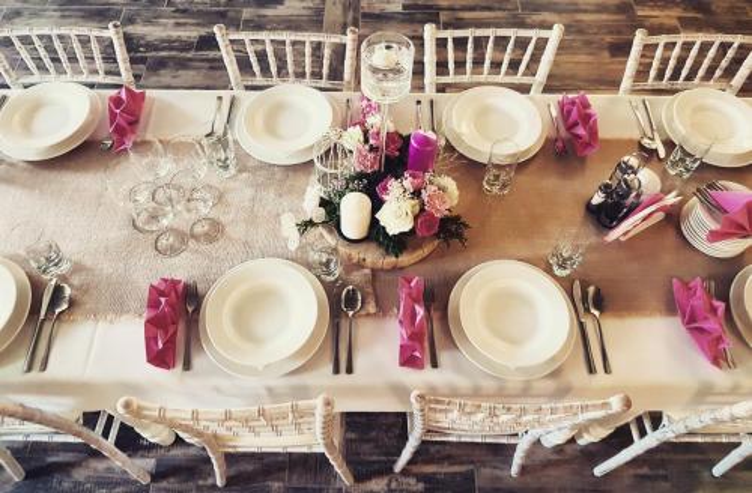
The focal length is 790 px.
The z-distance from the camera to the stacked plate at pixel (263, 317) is 1.71 meters.
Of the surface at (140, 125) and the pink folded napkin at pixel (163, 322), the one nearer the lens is the pink folded napkin at pixel (163, 322).
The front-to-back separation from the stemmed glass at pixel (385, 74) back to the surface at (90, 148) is 0.37 meters.
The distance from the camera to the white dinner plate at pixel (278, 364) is 1.64 meters.
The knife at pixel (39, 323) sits 1.67 meters from the camera.
